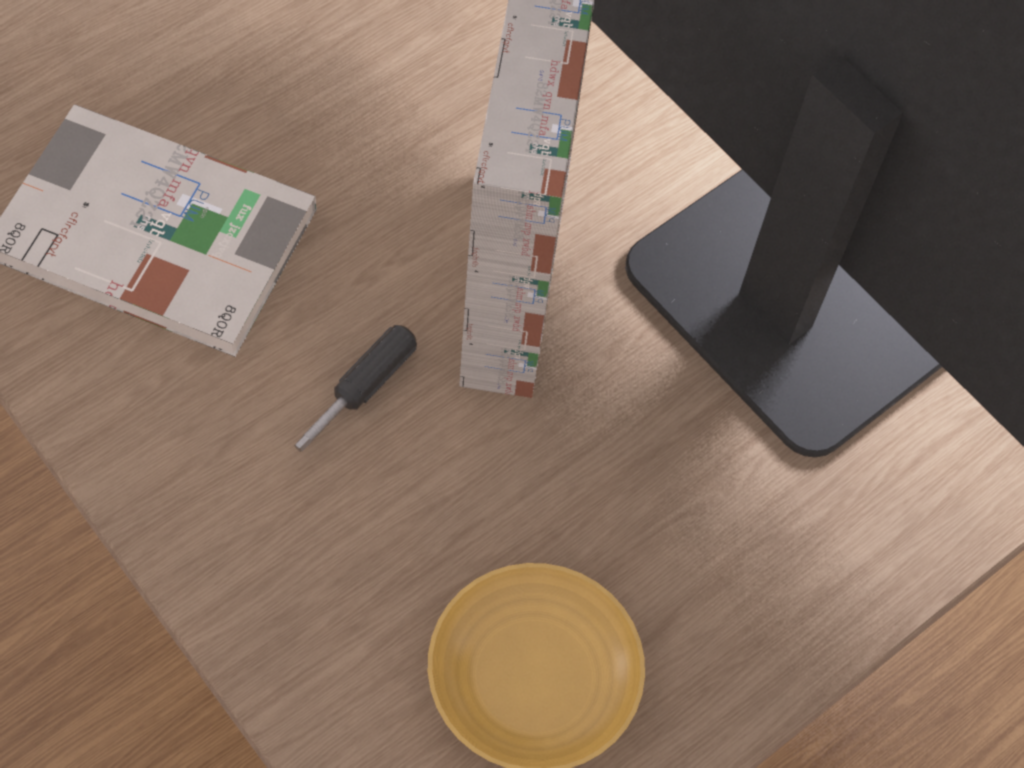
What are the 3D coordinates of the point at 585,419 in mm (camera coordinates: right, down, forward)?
(53, 26, 1301)

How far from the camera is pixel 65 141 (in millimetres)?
1362

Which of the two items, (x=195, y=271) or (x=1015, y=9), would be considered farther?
(x=195, y=271)

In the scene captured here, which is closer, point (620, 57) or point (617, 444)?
point (617, 444)

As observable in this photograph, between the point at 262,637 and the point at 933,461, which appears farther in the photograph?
the point at 933,461

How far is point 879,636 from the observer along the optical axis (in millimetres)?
1238

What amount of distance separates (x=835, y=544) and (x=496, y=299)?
11.97 inches

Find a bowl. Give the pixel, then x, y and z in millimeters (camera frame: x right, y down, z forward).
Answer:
(536, 667), at (17, 192, 1209)

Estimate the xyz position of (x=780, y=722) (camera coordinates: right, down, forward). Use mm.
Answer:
(181, 228, 1205)

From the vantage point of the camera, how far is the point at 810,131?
114.4cm

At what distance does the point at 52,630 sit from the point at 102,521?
805 mm

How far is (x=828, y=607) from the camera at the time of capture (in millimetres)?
1245

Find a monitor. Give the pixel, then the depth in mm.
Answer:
(851, 186), 1141 mm

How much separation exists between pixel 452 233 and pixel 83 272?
276 millimetres

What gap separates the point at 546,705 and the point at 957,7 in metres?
0.520

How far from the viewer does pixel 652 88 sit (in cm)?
144.1

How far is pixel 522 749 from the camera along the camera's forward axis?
117.6 cm

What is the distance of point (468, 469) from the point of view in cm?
127.8

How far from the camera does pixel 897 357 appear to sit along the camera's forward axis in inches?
52.31
